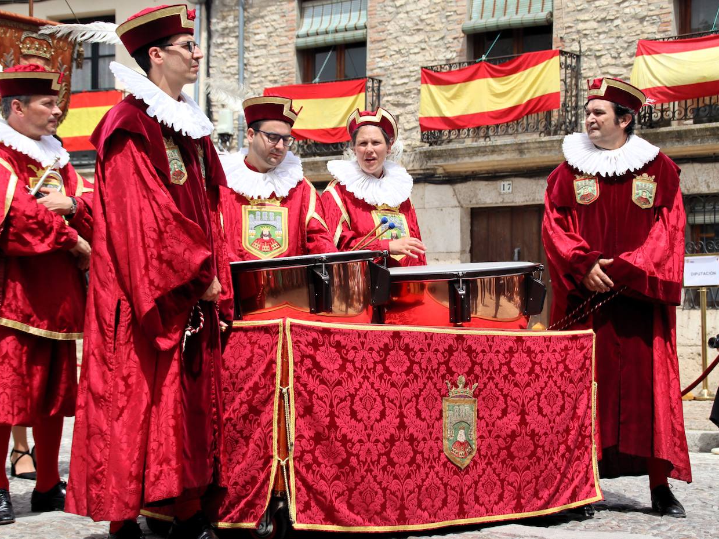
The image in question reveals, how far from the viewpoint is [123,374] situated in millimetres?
3900

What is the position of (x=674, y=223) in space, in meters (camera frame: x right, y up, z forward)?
(1.68, 0.25, 5.34)

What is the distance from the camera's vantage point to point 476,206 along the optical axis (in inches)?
647

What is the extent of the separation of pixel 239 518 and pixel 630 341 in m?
2.34

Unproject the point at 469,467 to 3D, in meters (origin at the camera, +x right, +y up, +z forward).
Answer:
(0.52, -0.92, 4.68)

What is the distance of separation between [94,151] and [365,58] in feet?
17.7

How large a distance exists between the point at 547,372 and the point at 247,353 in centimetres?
160

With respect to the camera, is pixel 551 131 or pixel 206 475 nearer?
pixel 206 475

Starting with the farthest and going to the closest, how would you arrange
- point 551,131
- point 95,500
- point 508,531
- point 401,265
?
point 551,131 → point 401,265 → point 508,531 → point 95,500

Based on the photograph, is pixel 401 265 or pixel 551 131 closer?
pixel 401 265

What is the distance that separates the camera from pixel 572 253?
17.2 feet

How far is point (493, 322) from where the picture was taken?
191 inches

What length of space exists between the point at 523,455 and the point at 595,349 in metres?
0.83

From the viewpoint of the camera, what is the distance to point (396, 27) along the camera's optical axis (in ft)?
55.5

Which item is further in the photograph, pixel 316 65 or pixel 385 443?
pixel 316 65

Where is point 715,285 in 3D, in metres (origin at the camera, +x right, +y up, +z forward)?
(4.17, -0.19, 11.75)

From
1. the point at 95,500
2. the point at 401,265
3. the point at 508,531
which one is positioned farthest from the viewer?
the point at 401,265

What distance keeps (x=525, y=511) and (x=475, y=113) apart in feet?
37.3

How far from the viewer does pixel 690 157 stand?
1449 cm

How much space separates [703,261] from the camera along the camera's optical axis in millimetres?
11878

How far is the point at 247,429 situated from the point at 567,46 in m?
12.5

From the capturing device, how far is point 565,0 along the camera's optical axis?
1552cm

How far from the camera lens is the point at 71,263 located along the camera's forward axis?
5003 mm
